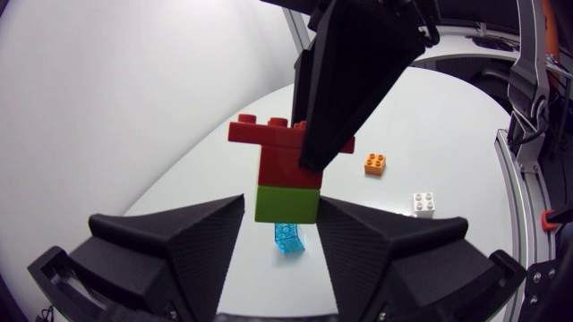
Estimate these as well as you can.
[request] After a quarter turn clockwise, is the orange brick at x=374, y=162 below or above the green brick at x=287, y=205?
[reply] below
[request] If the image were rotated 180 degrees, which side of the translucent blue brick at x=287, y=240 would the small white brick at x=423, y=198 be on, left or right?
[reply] left
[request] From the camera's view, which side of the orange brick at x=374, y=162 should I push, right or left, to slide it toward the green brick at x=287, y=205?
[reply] right
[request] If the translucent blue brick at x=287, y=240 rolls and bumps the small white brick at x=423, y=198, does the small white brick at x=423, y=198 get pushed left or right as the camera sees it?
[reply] right
